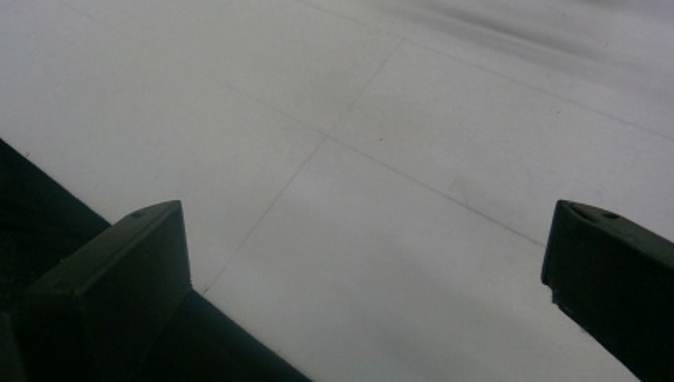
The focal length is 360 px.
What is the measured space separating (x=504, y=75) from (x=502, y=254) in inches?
4.55

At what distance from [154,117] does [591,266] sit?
23.8cm

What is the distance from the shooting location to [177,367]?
163 millimetres

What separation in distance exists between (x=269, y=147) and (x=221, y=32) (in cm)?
11.1

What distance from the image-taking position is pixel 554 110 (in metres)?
0.211

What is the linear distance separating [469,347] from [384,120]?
0.419 feet

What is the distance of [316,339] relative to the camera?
0.165 meters

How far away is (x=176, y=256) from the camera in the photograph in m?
0.085

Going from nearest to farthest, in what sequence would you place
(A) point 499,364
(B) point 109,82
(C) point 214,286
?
1. (A) point 499,364
2. (C) point 214,286
3. (B) point 109,82

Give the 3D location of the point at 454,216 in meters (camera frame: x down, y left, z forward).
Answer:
(0.013, -0.060, 0.186)

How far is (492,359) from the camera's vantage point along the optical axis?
0.512 ft

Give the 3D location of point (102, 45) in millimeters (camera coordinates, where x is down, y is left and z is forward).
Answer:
(-108, 174, 264)

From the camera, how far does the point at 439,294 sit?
169mm

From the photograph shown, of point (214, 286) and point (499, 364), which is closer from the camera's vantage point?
point (499, 364)

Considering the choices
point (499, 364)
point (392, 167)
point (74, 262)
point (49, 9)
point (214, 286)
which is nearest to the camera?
point (74, 262)

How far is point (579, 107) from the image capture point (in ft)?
0.692

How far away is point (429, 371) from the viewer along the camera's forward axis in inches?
6.13

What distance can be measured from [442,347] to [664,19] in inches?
10.13

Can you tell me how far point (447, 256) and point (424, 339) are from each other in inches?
1.60

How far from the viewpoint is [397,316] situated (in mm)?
167

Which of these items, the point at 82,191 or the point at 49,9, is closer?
the point at 82,191

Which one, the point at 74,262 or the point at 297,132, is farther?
the point at 297,132

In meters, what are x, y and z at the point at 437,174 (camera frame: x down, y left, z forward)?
(-0.009, -0.055, 0.198)
